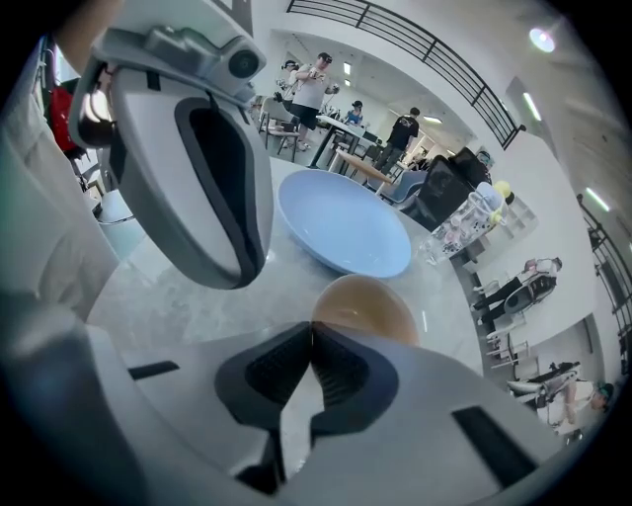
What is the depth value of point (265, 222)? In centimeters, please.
8.2 cm
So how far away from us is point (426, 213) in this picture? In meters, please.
0.638 m
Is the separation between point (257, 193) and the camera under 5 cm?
no
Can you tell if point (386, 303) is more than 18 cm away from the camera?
no
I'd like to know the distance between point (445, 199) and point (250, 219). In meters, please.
1.259 m
